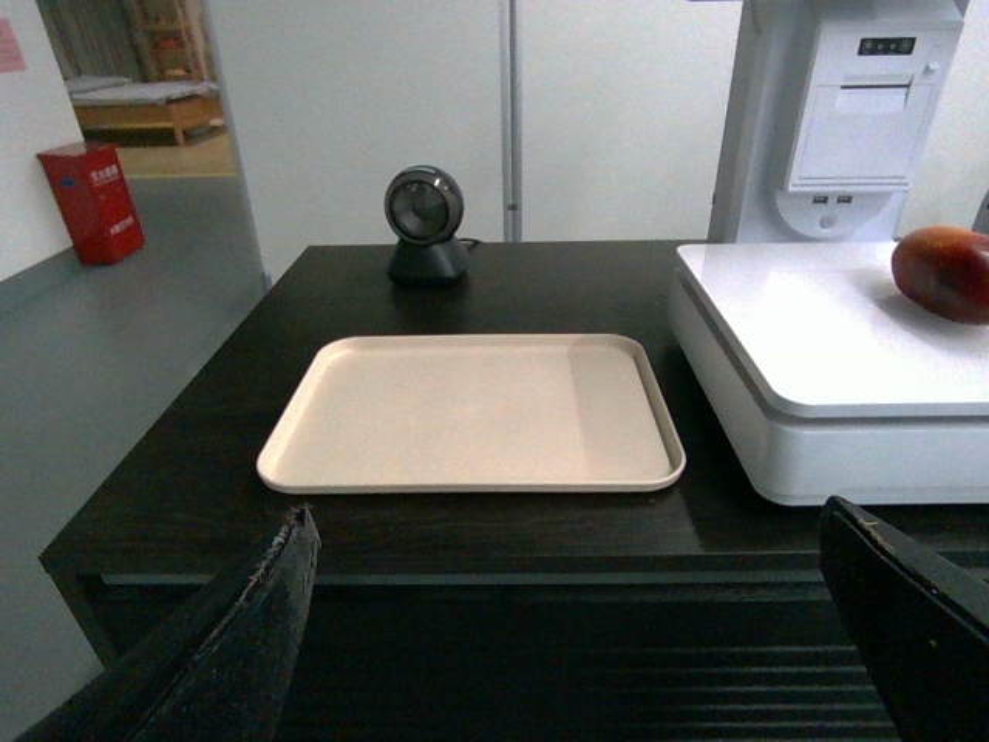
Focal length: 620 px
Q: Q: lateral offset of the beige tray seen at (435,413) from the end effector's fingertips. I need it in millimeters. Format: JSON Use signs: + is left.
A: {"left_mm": 69}
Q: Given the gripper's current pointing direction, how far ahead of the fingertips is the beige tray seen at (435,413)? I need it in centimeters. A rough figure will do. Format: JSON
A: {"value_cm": 35}
